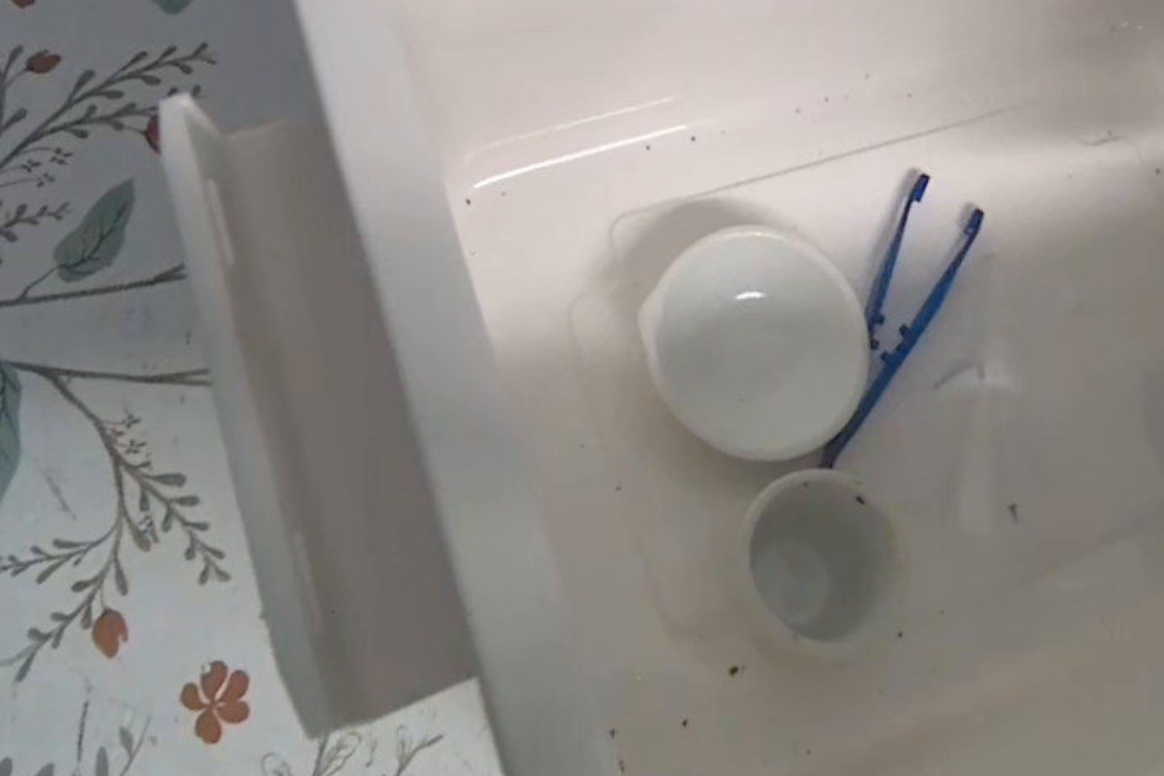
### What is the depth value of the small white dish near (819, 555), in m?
Roughly 0.295 m

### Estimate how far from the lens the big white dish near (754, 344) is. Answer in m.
Roughly 0.324 m

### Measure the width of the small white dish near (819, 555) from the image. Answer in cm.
Roughly 3.8 cm

